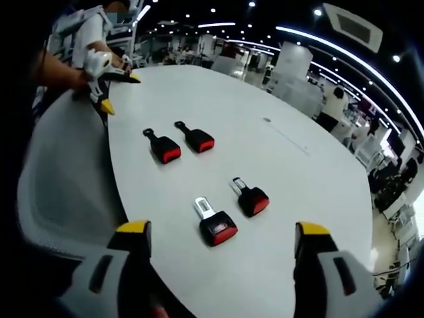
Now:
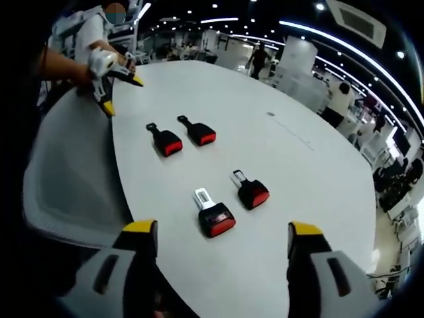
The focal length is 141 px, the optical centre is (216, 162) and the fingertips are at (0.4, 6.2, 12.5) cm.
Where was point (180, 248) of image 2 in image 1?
[182, 258]
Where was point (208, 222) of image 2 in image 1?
[210, 232]
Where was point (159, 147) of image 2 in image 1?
[157, 154]
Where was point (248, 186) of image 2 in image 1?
[248, 193]
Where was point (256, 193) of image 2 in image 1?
[256, 200]
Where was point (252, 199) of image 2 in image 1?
[252, 206]
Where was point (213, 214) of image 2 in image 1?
[215, 223]
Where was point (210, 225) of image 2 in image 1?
[212, 234]
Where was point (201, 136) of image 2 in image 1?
[200, 143]
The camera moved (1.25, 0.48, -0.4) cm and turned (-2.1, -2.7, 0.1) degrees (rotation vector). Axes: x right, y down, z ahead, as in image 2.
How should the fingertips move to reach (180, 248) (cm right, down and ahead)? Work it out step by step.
Match in image 1: (182, 258)
Lens distortion: too large to triangulate
Depth by eye ≈ 18.3 cm
Right of the camera ≈ -5.6 cm
Down from the camera ≈ 13.4 cm
Offset = (right, down, depth) - fingertips = (-5.6, 13.4, 18.3) - (0.4, 6.2, 12.5) = (-6.0, 7.2, 5.8) cm
Between the fingers? no
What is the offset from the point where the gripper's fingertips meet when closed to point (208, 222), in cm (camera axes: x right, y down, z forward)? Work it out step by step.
Match in image 1: (210, 232)
Lens distortion: small
Without the rotation = (210, 232) rotated by (2.1, 2.7, -0.1) degrees = (217, 226)
Disparity in x = 217 - 208 = 9 px, too small to triangulate
Depth by eye ≈ 19.6 cm
Right of the camera ≈ -1.3 cm
Down from the camera ≈ 9.1 cm
Offset = (right, down, depth) - fingertips = (-1.3, 9.1, 19.6) - (0.4, 6.2, 12.5) = (-1.7, 2.9, 7.1) cm
Between the fingers? no
